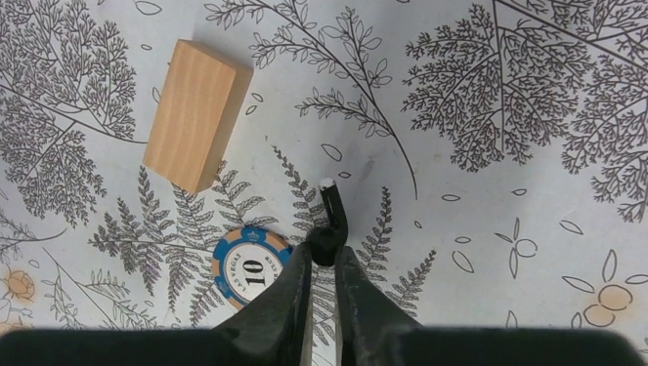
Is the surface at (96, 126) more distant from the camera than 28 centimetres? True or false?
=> false
